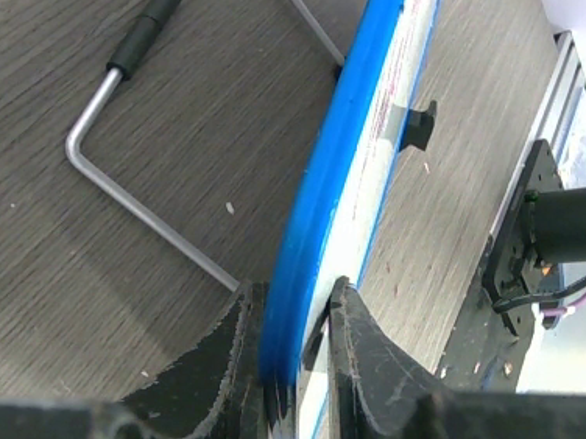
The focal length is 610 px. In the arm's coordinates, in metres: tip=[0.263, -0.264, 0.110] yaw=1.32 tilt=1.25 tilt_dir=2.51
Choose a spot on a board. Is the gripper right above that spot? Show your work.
Board: at (332, 224)
Spot straight below the gripper: (84, 310)
Gap right in the picture ~ -0.032 m (as if seen from straight overhead; perspective puts the point's pixel right of the landing spot)
Gap up in the picture ~ 0.008 m
Picture right, in the arm's axes = (cos(yaw), sin(yaw)) = (cos(1.32), sin(1.32)) = (0.248, 0.969)
Picture up, in the arm's axes = (-sin(yaw), cos(yaw)) = (-0.969, 0.248)
Move = gap right * picture right + gap up * picture up = -0.032 * (0.248, 0.969) + 0.008 * (-0.969, 0.248) = (-0.016, -0.029) m
New position = tip + move = (0.263, -0.264) + (-0.016, -0.029) = (0.247, -0.293) m
Distance to move = sqrt((-0.016)**2 + (-0.029)**2) = 0.033 m
Lined up (within 0.02 m)? 0.033 >= 0.02, so no
